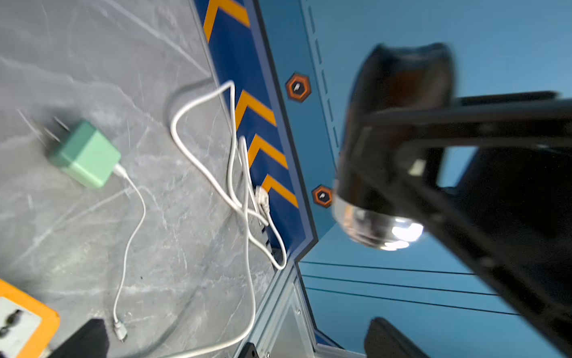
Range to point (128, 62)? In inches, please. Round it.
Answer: 11 in
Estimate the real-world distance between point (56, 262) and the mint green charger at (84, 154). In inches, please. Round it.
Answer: 4 in
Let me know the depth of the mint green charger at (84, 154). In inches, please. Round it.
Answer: 8 in
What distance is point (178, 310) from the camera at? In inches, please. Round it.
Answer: 13 in
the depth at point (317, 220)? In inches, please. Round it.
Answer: 23 in
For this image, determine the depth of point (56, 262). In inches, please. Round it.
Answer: 8 in
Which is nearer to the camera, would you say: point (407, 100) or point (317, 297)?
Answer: point (407, 100)
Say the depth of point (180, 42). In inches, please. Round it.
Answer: 14 in
